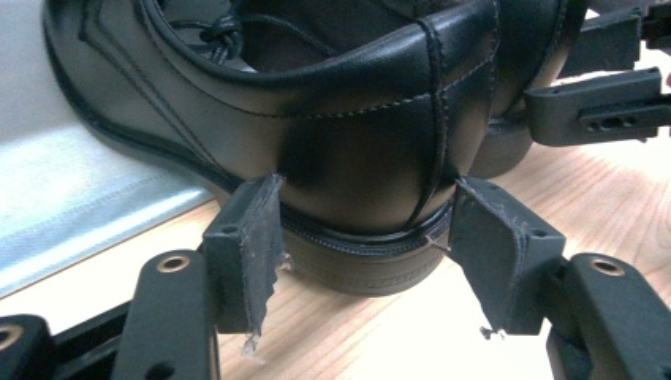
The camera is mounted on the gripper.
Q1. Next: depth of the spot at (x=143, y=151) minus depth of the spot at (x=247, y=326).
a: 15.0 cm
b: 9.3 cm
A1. b

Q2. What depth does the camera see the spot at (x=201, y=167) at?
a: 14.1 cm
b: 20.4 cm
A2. a

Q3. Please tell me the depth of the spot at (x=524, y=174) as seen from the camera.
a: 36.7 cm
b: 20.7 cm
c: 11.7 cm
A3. b

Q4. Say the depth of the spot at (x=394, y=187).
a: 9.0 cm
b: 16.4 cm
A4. a

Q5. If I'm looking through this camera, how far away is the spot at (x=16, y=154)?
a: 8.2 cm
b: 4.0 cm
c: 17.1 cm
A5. c

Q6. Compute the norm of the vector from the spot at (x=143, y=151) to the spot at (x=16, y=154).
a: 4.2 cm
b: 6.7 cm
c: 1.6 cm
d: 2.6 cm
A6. b

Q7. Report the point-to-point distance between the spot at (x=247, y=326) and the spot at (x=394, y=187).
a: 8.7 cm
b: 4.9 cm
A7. b

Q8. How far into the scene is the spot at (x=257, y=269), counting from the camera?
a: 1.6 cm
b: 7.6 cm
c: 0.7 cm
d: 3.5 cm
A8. b

